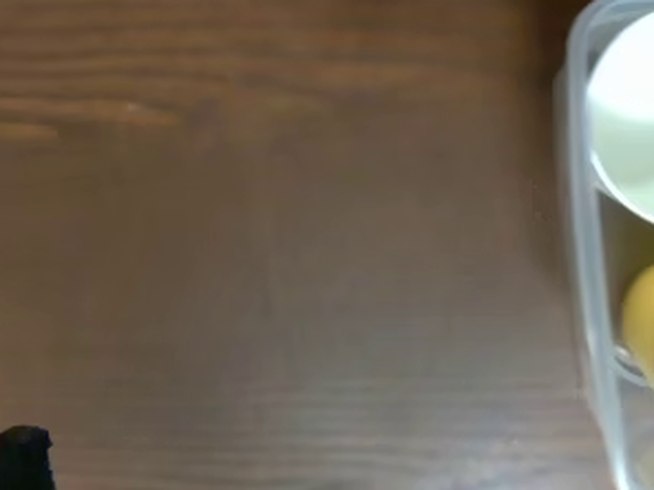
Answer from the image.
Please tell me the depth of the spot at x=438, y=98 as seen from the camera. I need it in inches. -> 13.0 inches.
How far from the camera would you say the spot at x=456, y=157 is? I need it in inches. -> 13.1 inches.
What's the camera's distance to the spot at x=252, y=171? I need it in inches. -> 13.6 inches.
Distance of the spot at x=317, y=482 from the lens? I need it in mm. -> 354 millimeters.
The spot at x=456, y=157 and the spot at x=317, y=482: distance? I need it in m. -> 0.170 meters.
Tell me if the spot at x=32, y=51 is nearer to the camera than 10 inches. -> No.
